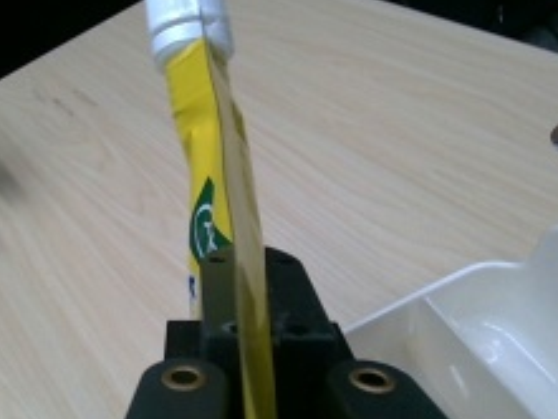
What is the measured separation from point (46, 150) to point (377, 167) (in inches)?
12.60

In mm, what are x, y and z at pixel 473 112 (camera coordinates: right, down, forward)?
(154, -78, 480)

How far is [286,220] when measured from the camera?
42.1 centimetres

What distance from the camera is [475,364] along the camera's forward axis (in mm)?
297

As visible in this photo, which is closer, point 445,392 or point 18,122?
point 445,392

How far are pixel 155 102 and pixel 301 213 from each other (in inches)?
8.89

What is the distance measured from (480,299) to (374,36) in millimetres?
339

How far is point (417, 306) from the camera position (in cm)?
30.0

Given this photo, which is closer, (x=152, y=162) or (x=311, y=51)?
(x=152, y=162)

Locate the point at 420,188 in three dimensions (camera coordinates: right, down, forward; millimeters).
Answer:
(101, -15, 428)

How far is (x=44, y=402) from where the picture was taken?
1.098ft

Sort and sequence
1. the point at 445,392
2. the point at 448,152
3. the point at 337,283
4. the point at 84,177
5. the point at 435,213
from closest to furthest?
the point at 445,392 < the point at 337,283 < the point at 435,213 < the point at 448,152 < the point at 84,177

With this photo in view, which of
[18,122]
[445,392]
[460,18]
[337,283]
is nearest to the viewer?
[445,392]

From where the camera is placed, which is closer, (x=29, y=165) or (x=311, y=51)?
(x=29, y=165)

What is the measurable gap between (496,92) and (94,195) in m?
0.35

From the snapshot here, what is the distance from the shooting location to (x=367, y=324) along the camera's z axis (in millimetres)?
291

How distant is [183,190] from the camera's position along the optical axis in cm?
45.9

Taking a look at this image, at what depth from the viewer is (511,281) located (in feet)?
1.02

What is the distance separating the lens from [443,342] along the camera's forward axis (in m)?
0.30

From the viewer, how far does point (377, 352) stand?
306mm

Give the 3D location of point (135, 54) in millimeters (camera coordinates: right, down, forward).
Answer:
(-168, -181, 633)

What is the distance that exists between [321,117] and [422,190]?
0.400 ft

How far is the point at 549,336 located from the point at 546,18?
1.67 m
